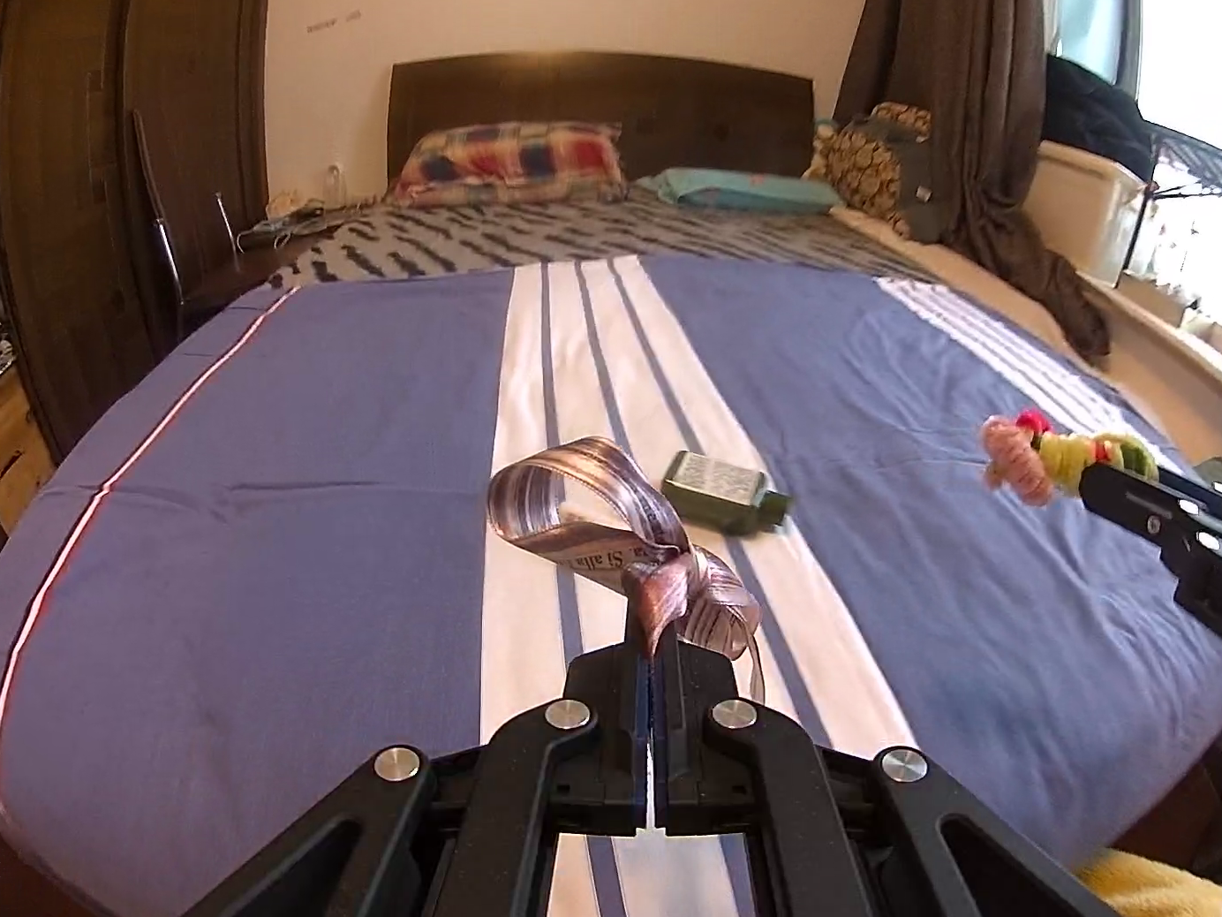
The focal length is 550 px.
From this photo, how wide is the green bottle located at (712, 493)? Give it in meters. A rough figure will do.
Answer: That'd be about 0.04 m.
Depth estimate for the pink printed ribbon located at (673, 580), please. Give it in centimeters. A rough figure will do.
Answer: 11 cm.
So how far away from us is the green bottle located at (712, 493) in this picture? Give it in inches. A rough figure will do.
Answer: Close to 13 in.
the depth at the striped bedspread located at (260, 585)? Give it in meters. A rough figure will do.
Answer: 0.27 m from the camera.
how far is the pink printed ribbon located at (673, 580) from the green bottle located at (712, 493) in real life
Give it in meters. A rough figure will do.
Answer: Best guess: 0.22 m.
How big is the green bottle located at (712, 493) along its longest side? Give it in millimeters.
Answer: It comes to about 80 mm.
